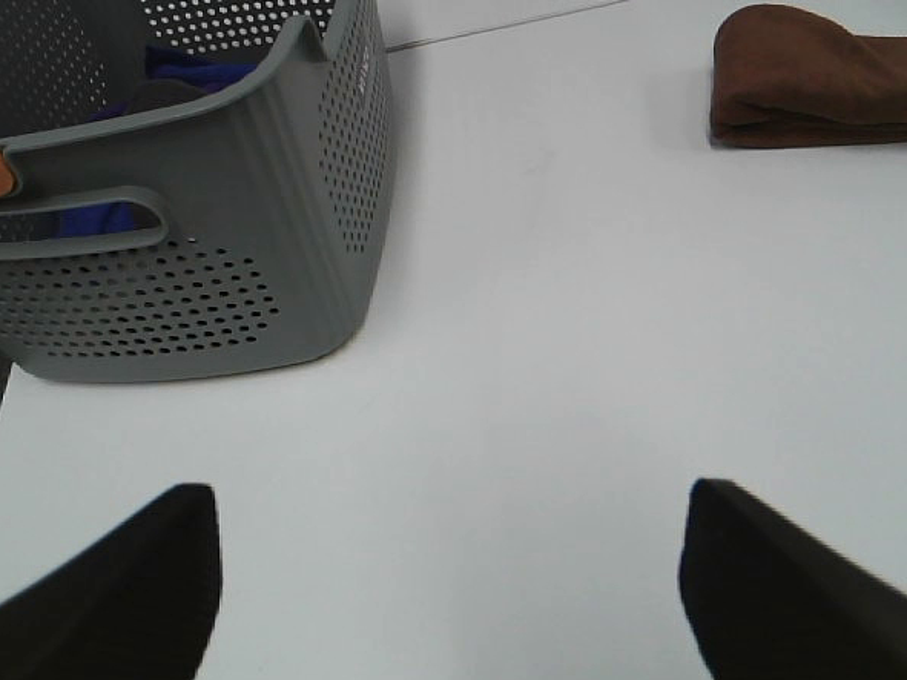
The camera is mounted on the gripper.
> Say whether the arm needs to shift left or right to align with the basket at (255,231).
Left, I think.
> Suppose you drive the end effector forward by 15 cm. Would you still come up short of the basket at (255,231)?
yes
